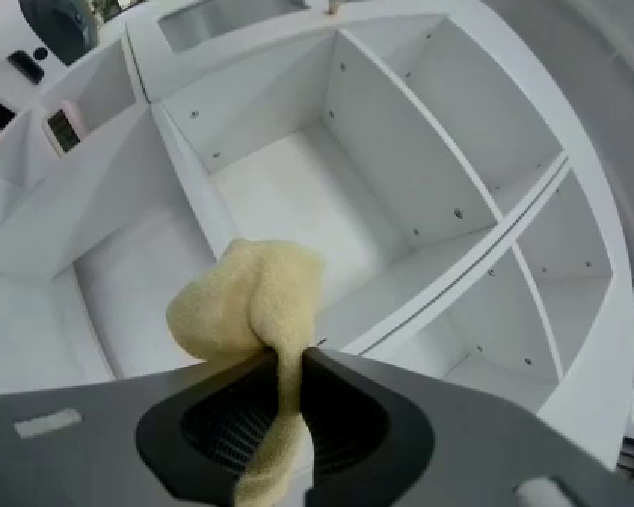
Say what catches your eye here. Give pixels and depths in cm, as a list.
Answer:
- all-white shelf [316,184]: 49.6 cm

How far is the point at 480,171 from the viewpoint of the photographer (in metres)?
0.511

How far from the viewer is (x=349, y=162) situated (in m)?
0.510

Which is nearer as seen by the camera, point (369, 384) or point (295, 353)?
point (369, 384)

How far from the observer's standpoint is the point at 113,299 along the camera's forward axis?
430mm

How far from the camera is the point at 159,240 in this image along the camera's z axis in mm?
464

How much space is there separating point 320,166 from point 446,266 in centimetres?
35.5

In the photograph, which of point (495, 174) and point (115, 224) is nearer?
point (115, 224)

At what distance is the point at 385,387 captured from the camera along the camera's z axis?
0.071 m

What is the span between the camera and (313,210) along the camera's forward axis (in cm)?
48.9

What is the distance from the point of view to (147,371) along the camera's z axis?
416 mm

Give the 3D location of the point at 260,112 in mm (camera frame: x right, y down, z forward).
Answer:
(-105, -269, 381)

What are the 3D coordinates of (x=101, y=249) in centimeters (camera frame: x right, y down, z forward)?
(-54.5, -0.2, 44.1)

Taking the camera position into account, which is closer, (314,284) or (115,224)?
(314,284)

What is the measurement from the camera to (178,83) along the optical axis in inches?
9.04

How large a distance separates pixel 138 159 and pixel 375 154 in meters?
0.430

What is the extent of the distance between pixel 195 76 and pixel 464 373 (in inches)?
28.39

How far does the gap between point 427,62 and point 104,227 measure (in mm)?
867
